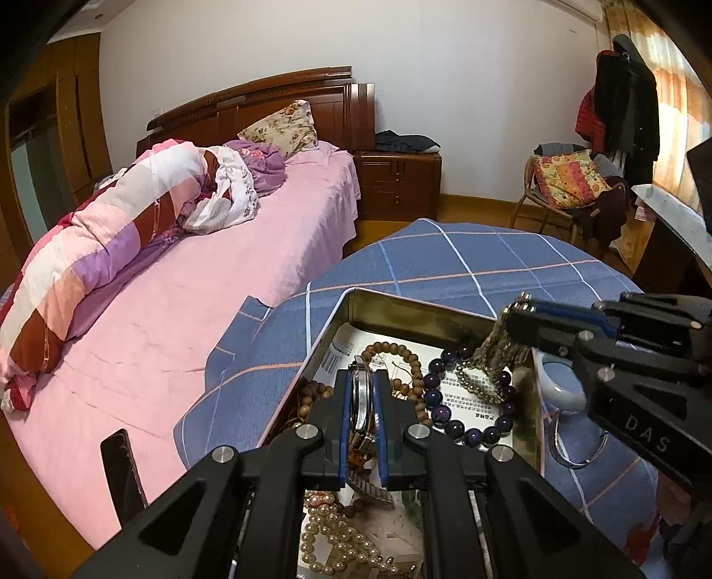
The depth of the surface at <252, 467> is 0.065 metres.
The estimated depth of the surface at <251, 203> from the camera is 0.820 metres.
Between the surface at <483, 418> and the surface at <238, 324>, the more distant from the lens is the surface at <238, 324>.
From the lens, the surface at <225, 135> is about 1.457 metres away.
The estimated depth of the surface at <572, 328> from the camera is 0.094 metres.
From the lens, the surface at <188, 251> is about 0.674 metres away.
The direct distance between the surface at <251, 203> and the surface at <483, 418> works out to 0.895 metres.
